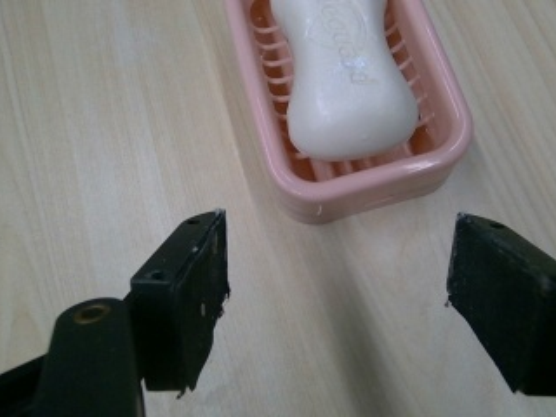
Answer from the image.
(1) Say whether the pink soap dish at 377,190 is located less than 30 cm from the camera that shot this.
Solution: yes
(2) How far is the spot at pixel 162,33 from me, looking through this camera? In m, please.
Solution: approx. 0.214 m
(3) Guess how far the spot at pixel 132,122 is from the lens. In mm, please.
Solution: approx. 201 mm
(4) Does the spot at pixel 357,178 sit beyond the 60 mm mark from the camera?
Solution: yes
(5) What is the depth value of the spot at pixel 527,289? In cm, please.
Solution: approx. 6.7 cm
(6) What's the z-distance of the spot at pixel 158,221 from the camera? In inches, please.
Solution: approx. 7.3 in
